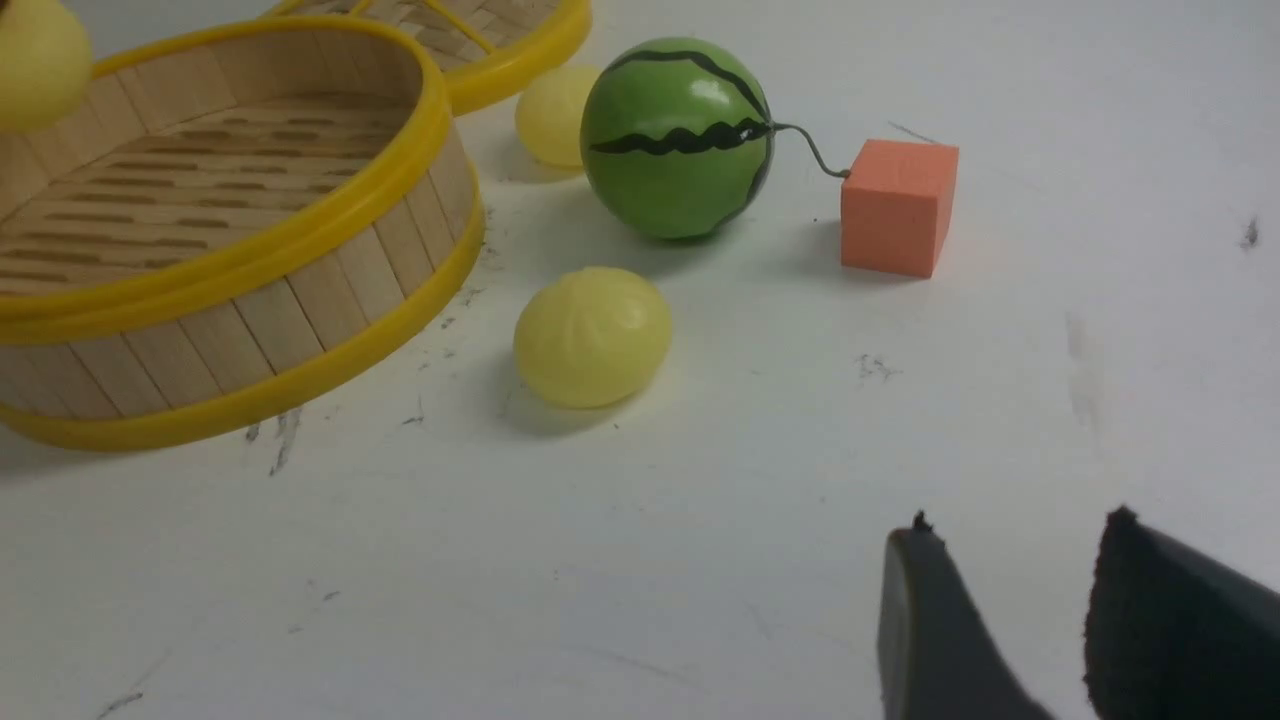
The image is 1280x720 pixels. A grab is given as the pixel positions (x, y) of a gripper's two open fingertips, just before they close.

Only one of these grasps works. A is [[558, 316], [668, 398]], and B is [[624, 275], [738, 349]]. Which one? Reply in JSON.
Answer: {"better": "A", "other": "slips"}

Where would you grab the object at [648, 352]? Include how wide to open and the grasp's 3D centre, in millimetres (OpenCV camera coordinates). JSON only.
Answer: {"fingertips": [[475, 377], [715, 320]], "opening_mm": 87, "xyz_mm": [-22, -10, 321]}

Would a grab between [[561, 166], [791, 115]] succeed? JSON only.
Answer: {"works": true}

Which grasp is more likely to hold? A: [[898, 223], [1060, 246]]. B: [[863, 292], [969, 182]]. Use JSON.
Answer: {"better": "B", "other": "finger_hits_object"}

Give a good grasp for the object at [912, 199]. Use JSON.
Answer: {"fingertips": [[825, 220], [978, 240]]}

